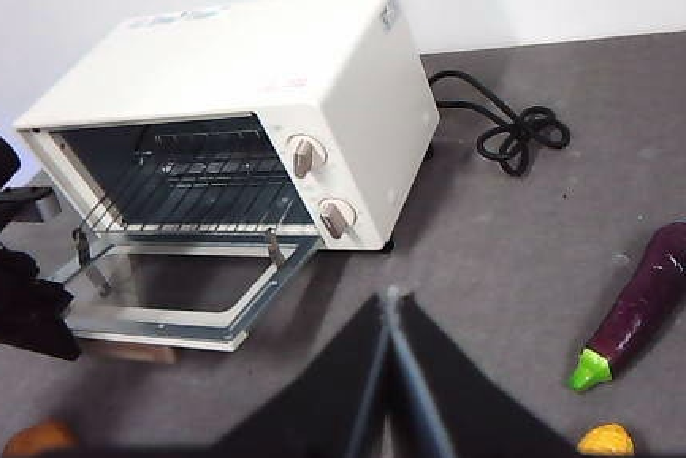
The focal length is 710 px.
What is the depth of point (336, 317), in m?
0.662
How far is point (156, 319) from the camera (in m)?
0.643
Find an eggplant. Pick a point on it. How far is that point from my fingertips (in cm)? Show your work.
Where the fingertips would meet: pixel (395, 310), depth: about 13.4 cm
Eggplant: pixel (674, 257), depth: about 54.8 cm
Ahead = object depth - fingertip depth = 54.8 - 13.4 = 41.4 cm
Right of the fingertips: about 21.3 cm
Down from the fingertips: about 3.9 cm
Straight-line distance = sqrt(ahead^2 + right^2 + down^2) = sqrt(41.4^2 + 21.3^2 + 3.9^2) = 46.7 cm
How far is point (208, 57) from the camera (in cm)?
68.9
